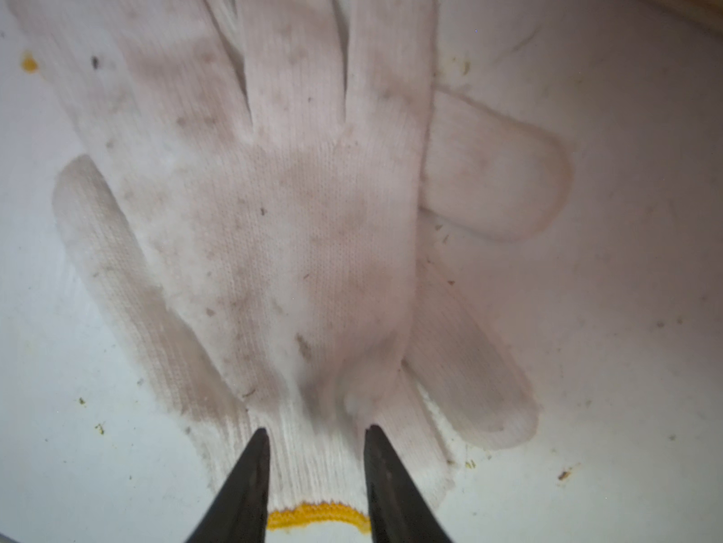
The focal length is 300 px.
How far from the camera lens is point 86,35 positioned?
8.7cm

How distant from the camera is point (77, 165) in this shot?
0.325 feet

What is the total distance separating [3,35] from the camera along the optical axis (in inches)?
3.61

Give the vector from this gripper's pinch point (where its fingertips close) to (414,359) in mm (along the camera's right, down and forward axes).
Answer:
(32, -18, 29)

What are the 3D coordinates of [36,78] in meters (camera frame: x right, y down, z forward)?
(-0.118, -0.065, 0.094)

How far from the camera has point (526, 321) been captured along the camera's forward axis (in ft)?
0.409

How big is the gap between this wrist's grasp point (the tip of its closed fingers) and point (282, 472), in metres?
0.043

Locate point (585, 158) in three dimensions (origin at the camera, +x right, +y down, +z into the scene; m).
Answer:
(0.074, -0.036, 0.113)

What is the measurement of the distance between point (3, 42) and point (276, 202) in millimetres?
114

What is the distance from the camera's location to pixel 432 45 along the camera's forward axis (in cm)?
10.2

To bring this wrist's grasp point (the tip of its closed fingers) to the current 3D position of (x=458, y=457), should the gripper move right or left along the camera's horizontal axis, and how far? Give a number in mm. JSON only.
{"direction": "right", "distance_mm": 53}

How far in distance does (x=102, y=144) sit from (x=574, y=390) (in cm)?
19.4

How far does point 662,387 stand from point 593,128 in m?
0.095

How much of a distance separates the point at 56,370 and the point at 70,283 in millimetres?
43

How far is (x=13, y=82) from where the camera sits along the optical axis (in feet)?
0.310

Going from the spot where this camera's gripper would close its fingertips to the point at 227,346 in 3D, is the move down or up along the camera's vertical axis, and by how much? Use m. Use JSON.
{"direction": "up", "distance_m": 0.024}

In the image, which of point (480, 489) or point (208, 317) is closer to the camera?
point (208, 317)

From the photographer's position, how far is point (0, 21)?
0.090 meters

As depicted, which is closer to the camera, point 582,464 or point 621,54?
point 621,54

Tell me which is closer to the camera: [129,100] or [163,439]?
[129,100]

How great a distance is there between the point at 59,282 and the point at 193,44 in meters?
0.105

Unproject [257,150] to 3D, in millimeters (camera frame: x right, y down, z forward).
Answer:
(-35, -37, 96)

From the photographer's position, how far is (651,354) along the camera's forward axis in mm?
129

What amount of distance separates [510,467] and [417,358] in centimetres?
6.3

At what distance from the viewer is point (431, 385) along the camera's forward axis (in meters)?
0.126
